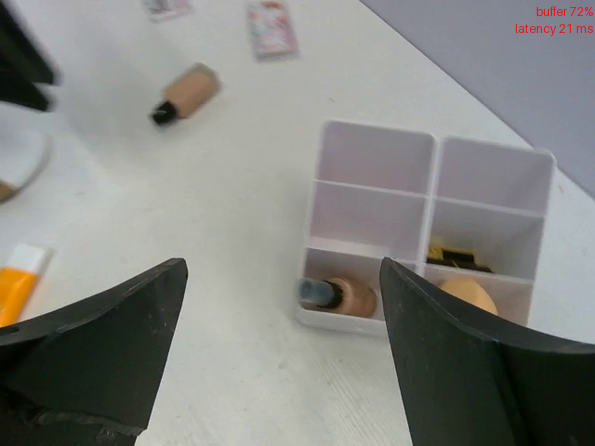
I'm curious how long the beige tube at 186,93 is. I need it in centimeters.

10.1

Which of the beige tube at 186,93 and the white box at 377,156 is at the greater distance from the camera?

beige tube

